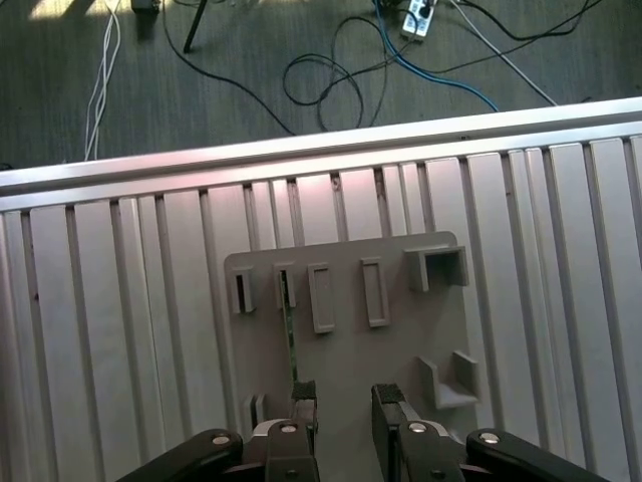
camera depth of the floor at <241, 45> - 1199 mm
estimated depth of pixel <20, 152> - 1163 mm
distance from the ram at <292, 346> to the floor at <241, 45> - 1128 mm
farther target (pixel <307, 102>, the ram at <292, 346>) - pixel <307, 102>
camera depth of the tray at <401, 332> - 348 mm
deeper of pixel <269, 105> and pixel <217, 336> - pixel <269, 105>
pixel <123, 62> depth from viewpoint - 1185 mm
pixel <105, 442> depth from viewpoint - 343 mm
